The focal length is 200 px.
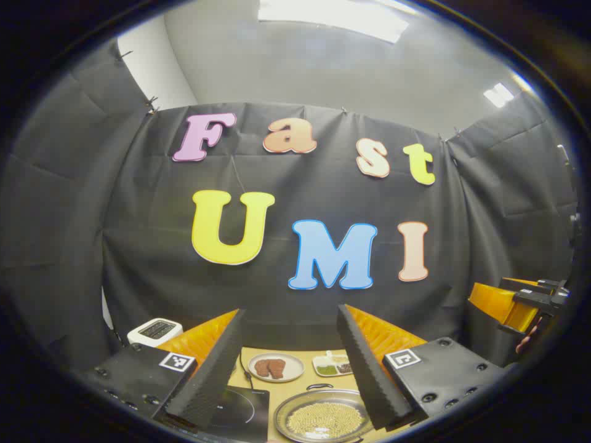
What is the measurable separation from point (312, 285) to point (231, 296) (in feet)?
1.111

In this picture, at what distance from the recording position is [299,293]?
748 millimetres

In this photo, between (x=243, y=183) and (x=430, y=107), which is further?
(x=430, y=107)

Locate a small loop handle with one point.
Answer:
[318, 386]

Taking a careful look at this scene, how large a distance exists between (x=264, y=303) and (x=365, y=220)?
0.582 m

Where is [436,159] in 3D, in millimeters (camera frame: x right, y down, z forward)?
(869, -434, 927)

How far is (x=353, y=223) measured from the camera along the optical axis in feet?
2.664

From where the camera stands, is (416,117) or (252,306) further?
(416,117)

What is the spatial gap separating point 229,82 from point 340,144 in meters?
2.062

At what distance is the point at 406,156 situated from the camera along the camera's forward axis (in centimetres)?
90.4

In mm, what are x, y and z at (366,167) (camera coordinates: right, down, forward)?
(343, -297, 871)

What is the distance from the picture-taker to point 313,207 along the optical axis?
809 millimetres

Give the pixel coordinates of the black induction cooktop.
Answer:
[240, 409]

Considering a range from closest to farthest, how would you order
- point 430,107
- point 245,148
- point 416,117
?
point 245,148 → point 430,107 → point 416,117

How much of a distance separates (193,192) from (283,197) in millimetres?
394

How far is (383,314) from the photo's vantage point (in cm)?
75.7

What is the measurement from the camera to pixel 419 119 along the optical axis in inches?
71.45

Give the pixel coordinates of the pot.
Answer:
[323,419]

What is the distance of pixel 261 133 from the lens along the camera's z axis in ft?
2.879

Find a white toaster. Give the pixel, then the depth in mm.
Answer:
(155, 331), 445 mm

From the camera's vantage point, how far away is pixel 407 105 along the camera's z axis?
168.6 centimetres

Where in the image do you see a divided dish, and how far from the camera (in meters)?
[332, 365], 0.577 meters
